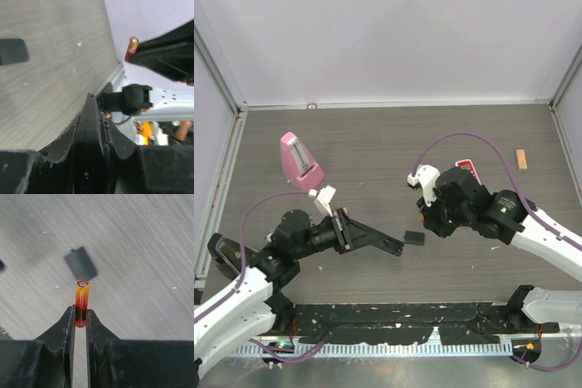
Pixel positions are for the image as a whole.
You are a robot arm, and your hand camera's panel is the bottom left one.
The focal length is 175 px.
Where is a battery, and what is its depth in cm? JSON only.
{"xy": [81, 294], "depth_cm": 13.2}
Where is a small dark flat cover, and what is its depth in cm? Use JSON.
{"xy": [81, 264], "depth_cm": 30.1}
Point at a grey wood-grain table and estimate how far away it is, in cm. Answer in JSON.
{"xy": [154, 230], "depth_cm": 30.0}
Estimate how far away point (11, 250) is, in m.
0.301
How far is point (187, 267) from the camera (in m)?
0.310
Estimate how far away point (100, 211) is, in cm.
29.3
